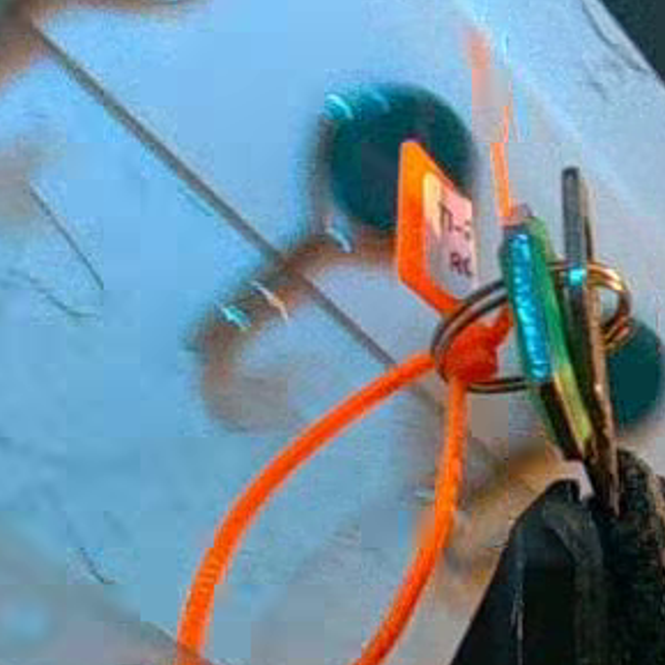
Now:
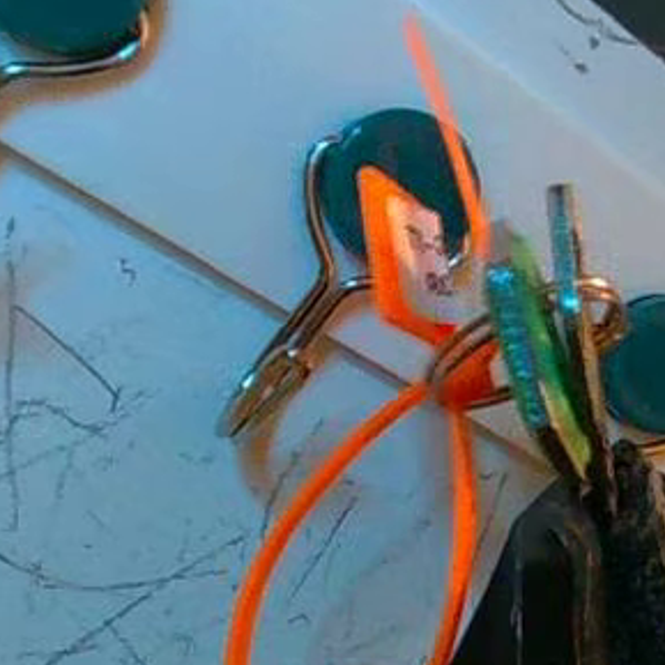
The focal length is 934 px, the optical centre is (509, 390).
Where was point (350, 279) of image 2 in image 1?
moved
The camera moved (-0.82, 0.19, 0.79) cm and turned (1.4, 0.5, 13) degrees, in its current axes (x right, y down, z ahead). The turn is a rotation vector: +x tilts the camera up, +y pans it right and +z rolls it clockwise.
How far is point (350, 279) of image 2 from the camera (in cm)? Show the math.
In image 1: it moved, so can't triangulate
Estimated depth: about 13.2 cm
